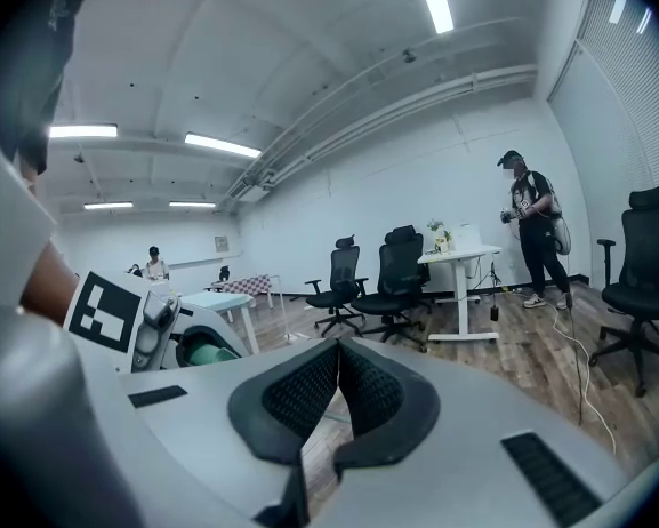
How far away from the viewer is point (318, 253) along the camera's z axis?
3.554 metres

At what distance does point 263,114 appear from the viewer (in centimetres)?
234.4

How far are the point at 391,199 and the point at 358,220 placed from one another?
66.7cm

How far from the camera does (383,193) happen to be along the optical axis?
2.514m

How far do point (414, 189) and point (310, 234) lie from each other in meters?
2.227

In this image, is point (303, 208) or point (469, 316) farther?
point (303, 208)

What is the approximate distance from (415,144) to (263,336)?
11.449 feet

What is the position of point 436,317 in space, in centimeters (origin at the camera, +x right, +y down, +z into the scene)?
(119.8, 61.6, 170.8)

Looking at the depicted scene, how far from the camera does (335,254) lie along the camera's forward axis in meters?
2.383

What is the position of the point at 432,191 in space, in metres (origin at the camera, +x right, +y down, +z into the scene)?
(1.434, -1.007, 2.051)

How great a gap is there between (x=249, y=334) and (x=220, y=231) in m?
5.295

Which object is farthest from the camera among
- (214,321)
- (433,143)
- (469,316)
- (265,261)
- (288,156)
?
(265,261)

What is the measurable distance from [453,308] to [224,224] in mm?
6458

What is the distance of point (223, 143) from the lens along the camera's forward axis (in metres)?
1.970

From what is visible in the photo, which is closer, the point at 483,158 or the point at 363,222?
the point at 483,158

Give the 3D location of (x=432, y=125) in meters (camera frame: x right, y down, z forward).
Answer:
(1.484, -2.020, 1.819)

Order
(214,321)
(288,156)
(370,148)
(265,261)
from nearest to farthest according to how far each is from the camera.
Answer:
(214,321) < (370,148) < (288,156) < (265,261)

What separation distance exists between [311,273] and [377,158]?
262.2 centimetres

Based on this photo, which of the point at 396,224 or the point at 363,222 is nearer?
the point at 396,224

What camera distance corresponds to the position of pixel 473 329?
1239 mm

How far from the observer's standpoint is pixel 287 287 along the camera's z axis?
14.423 feet

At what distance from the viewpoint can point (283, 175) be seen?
3.257m

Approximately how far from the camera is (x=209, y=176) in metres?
3.555
